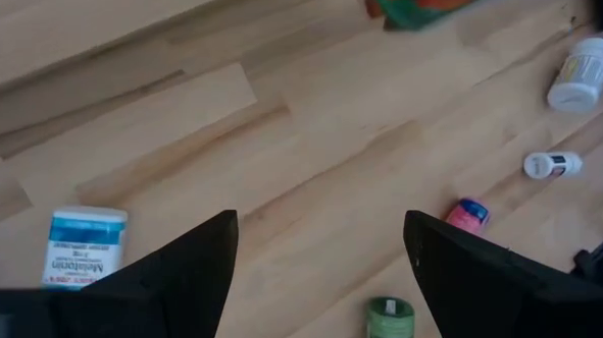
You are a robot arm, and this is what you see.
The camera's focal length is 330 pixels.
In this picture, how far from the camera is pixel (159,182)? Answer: 0.290m.
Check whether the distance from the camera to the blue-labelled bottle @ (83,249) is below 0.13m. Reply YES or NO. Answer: NO.
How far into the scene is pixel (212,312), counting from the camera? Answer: 0.083m.
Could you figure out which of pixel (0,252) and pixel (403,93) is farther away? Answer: Pixel (403,93).
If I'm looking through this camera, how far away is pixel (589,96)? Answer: 0.420m.
